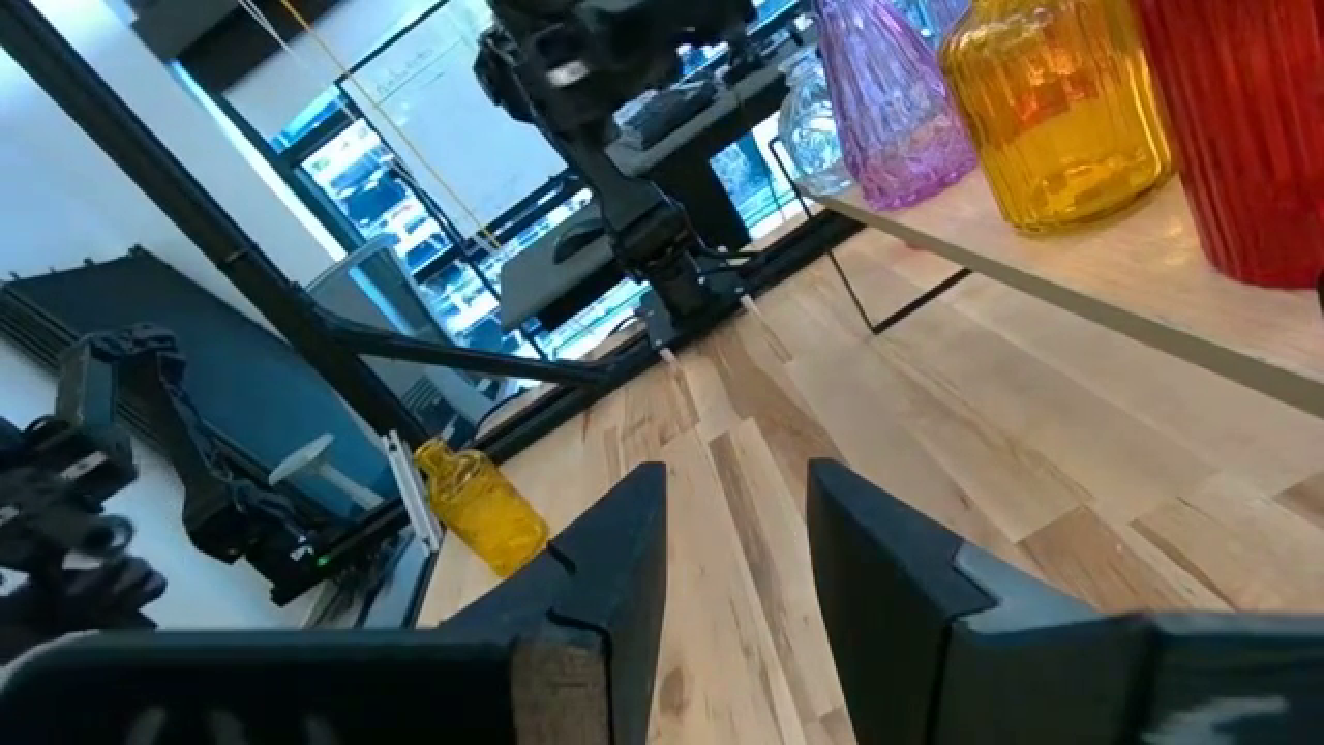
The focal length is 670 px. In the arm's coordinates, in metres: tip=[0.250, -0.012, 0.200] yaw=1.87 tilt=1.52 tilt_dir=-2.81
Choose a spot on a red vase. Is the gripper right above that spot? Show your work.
Red vase: pixel (1234, 50)
Where the gripper would land: below the image
Error right in the image ≈ 0.130 m
Error up in the image ≈ 0.070 m
Image right, in the arm's axes = (cos(yaw), sin(yaw)) = (cos(1.87), sin(1.87)) = (-0.295, 0.956)
Image up, in the arm's axes = (-sin(yaw), cos(yaw)) = (-0.956, -0.295)
Move = error right · image right + error up · image up = 0.130 · (-0.295, 0.956) + 0.070 · (-0.956, -0.295) = (-0.105, 0.104) m
Goal = tip + move = (0.250, -0.012) + (-0.105, 0.104) = (0.145, 0.092) m
Length of the move = √((-0.105)² + 0.104²) = 0.148 m
Lined up (within 0.02 m)? 0.148 ≥ 0.02, so no
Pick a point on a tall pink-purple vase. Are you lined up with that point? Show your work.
Tall pink-purple vase: pixel (907, 147)
Where the gripper would land: below the image
Error right in the image ≈ 0.103 m
Error up in the image ≈ 0.257 m
Image right, in the arm's axes = (cos(yaw), sin(yaw)) = (cos(1.87), sin(1.87)) = (-0.295, 0.956)
Image up, in the arm's axes = (-sin(yaw), cos(yaw)) = (-0.956, -0.295)
Move = error right · image right + error up · image up = 0.103 · (-0.295, 0.956) + 0.257 · (-0.956, -0.295) = (-0.276, 0.023) m
Goal = tip + move = (0.250, -0.012) + (-0.276, 0.023) = (-0.026, 0.011) m
Length of the move = √((-0.276)² + 0.023²) = 0.277 m
Lined up (within 0.02 m)? 0.277 ≥ 0.02, so no
